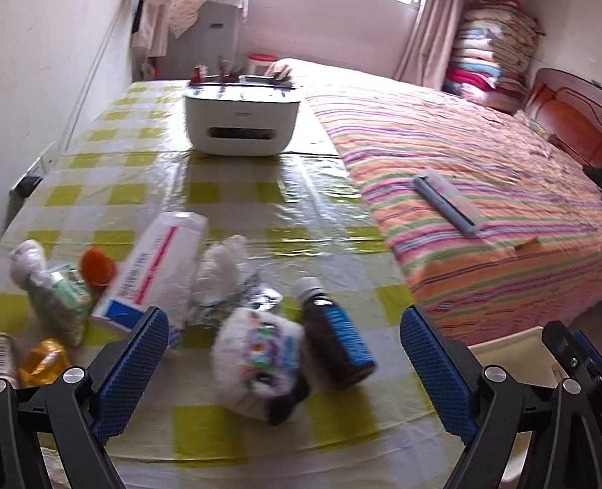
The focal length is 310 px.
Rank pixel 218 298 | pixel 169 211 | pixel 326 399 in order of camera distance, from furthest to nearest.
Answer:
1. pixel 169 211
2. pixel 218 298
3. pixel 326 399

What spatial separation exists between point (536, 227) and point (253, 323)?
0.667m

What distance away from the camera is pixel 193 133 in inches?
18.36

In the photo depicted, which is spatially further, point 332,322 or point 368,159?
point 368,159

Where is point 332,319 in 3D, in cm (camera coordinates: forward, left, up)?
(26.8, -2.8, -6.6)

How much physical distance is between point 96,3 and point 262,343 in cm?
129.7

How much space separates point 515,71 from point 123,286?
3001 millimetres

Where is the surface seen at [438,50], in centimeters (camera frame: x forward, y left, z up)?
(221.8, -128.4, 174.1)

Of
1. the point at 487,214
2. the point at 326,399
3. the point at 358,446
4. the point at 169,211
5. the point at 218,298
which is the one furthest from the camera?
the point at 487,214

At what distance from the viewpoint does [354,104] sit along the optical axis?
908mm

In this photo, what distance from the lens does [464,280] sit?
0.425 meters

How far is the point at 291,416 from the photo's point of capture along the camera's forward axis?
23.4 centimetres

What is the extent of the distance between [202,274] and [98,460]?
255 millimetres

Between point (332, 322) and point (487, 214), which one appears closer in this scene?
point (332, 322)

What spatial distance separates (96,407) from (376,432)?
242mm

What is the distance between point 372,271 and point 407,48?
290.8cm

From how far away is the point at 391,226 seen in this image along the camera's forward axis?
0.479 m

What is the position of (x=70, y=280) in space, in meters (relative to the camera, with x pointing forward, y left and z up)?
(0.239, 0.222, -0.039)

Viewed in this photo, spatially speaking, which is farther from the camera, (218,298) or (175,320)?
(218,298)

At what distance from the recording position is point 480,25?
1.863 metres

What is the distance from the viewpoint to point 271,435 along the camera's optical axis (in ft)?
0.716

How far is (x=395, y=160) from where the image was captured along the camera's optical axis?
2.052 feet

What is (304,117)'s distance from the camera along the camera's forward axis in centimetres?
73.9
